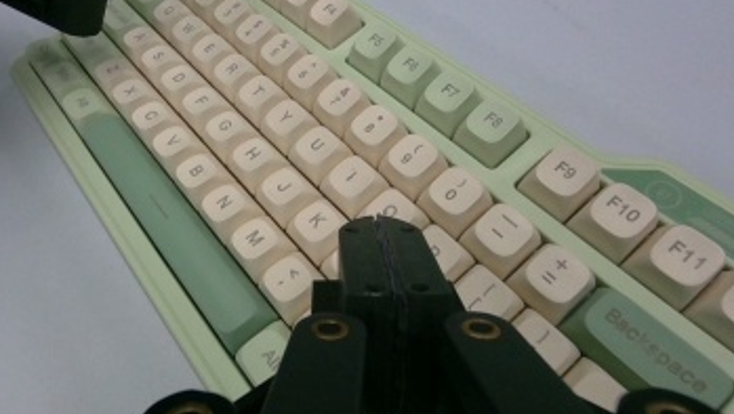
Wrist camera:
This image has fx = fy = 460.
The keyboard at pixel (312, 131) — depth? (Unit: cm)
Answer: ~16.6cm
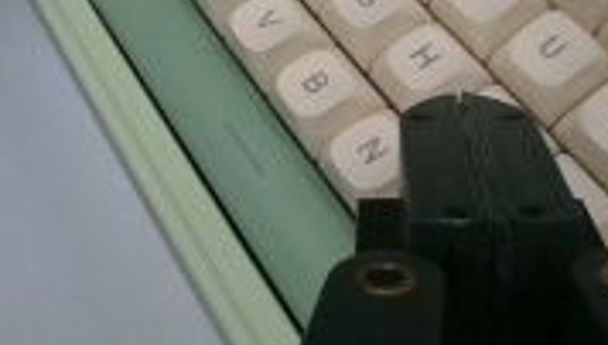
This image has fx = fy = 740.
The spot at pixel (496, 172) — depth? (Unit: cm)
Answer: ~8.1cm
